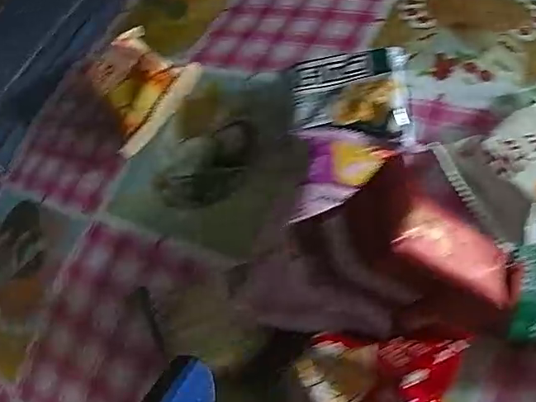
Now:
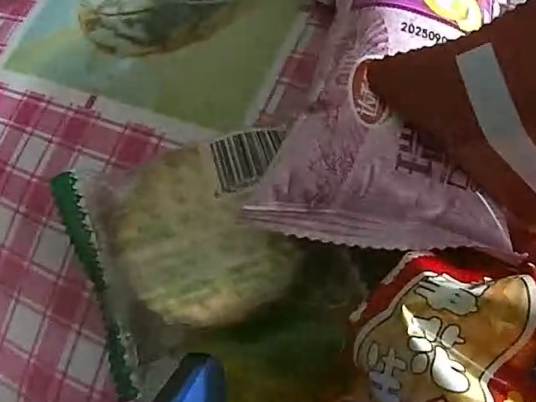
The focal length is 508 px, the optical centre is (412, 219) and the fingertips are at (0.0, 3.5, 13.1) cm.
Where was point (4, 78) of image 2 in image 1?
[105, 220]
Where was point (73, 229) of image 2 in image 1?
[151, 320]
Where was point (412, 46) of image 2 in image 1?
[320, 211]
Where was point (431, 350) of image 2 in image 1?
[310, 386]
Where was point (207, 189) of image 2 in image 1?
[222, 296]
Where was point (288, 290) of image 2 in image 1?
[263, 353]
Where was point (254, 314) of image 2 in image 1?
[247, 368]
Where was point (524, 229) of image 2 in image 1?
[400, 315]
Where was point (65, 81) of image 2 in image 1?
[145, 225]
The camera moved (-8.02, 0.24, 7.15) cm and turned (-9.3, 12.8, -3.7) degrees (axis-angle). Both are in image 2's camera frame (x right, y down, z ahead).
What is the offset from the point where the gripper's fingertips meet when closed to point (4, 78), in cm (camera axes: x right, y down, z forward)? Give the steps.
Match in image 1: (105, 220)
Lens distortion: too large to triangulate
Depth ≈ 14.6 cm
Right of the camera ≈ -16.1 cm
Down from the camera ≈ -5.5 cm
From the fingertips = (right, down, depth) − fingertips = (-16.1, -5.5, 14.6) − (0.0, 3.5, 13.1) = (-16.1, -9.0, 1.5) cm
Would closing now pinch that exact spot? no
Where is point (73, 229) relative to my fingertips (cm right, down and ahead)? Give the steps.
Match in image 1: (151, 320)
Lens distortion: significant, but it mostly cancels in the depth
Corrected for the turn = (151, 320) rotated by (9.3, -12.8, 3.7) degrees = (-12, 222)
Parallax in x = -12 − 73 = -85 px
Pixels from centre = -12 − 412 = -424 px
Depth = (focal length × move right − pixels from centre × move ahead) ÷ parallax = (508 × (-8.02) − (-424) × 7.15) ÷ (-85) = (-4074.16 − (-3031.6)) ÷ (-85) = -1042.56 ÷ (-85) = 12.3 cm
Right of the camera ≈ -9.8 cm
Down from the camera ≈ 0.3 cm
From the fingertips = (right, down, depth) − fingertips = (-9.8, 0.3, 12.3) − (0.0, 3.5, 13.1) = (-9.8, -3.2, -0.8) cm
Would closing now pinch that exact spot? no
